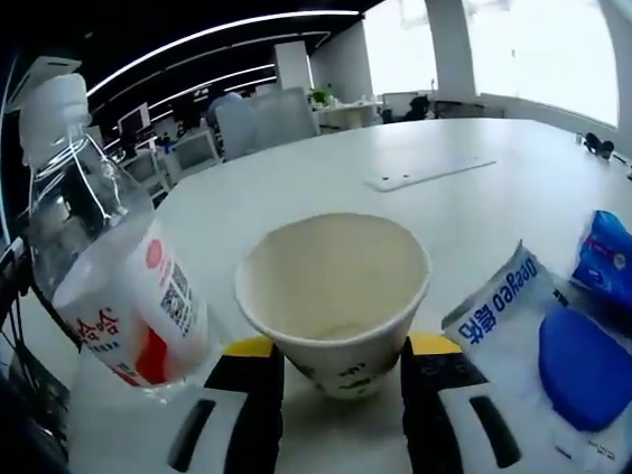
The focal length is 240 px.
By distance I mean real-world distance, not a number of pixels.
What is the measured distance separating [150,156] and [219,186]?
6.846 ft

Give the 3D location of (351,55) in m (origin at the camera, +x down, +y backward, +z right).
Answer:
(-3.775, -3.837, 0.650)

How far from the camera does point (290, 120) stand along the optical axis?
3.346ft

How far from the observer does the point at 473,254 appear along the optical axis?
177mm

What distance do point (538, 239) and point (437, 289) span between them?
0.144 meters

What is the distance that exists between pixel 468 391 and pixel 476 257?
157 millimetres

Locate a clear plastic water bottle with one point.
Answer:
[104,257]

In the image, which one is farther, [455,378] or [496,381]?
[496,381]

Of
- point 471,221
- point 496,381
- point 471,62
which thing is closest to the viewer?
point 496,381

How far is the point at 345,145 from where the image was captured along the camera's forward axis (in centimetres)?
61.4

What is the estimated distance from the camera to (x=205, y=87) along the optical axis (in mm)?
2423

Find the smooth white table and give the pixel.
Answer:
(457, 201)

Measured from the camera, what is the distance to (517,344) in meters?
0.092

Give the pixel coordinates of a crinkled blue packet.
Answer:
(623, 268)

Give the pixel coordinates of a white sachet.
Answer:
(502,301)

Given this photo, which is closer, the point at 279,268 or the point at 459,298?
the point at 279,268

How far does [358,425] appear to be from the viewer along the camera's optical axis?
9.3 cm

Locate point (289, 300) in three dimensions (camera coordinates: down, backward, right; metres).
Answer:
(0.030, -0.108, -0.012)

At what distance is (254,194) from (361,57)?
475.7cm

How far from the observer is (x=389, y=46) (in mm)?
2839

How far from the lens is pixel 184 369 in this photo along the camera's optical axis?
0.069 metres
